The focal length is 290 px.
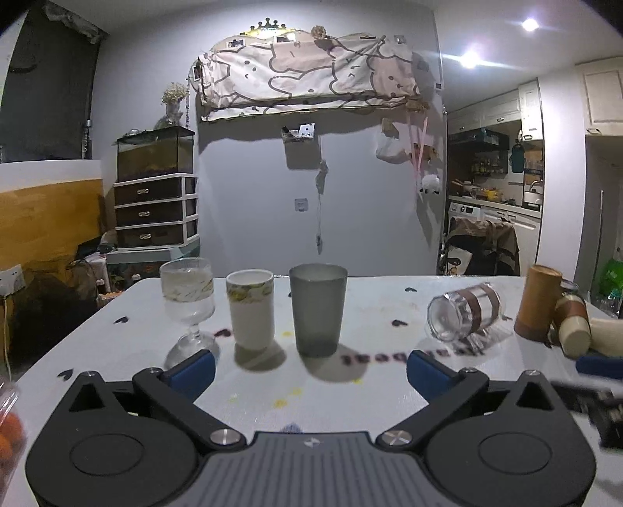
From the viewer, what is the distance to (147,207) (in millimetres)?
968

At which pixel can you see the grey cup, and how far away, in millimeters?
[317, 309], 355 millimeters

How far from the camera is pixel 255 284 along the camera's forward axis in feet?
1.152

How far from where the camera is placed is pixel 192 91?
1002 millimetres

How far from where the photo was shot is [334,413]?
0.279 metres

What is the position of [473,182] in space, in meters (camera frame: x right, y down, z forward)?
(2.002, -1.252, 3.009)

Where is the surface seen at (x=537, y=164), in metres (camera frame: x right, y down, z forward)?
(1.744, -0.923, 1.575)

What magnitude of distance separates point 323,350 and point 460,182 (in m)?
3.413

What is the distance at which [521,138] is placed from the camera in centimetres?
161.2

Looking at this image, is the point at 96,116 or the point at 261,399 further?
the point at 96,116

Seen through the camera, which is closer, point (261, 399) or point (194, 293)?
point (261, 399)

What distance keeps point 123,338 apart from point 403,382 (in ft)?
1.389

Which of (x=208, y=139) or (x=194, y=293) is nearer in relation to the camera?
(x=194, y=293)

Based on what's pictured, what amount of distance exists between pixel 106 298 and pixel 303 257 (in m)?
0.845

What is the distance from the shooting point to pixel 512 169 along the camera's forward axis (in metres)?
2.282

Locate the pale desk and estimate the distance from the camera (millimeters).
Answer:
[373, 394], 305 millimeters

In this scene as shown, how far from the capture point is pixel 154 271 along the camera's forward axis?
976 mm

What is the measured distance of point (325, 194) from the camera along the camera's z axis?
3.916ft
